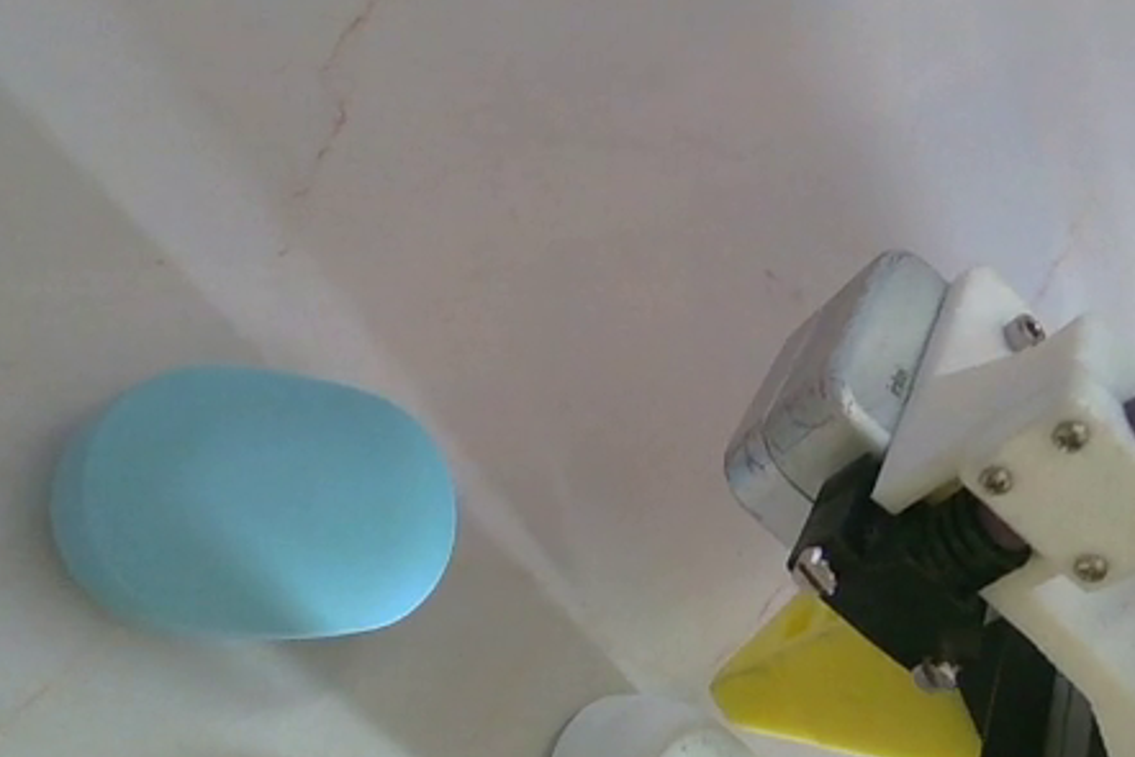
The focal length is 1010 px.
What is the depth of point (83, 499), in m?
0.13
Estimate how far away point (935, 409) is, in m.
0.12
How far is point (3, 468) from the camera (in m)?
0.15
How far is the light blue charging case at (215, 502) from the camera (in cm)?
15.0
